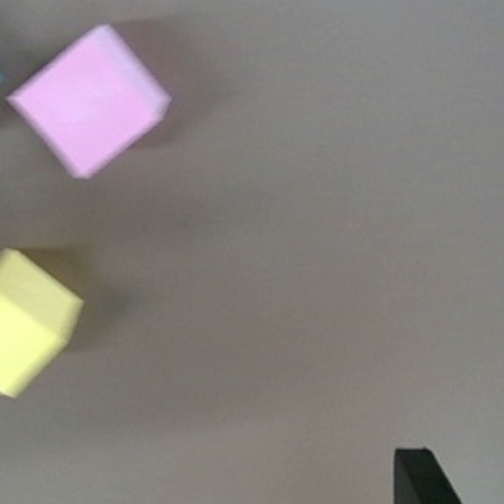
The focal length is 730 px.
### Is the pink block near (93, 102) more than 14 cm wide from edge to edge? Answer yes or no.
no

### Does the pink block near (93, 102) have to shift right or left so it's in the horizontal middle of the photo?
right

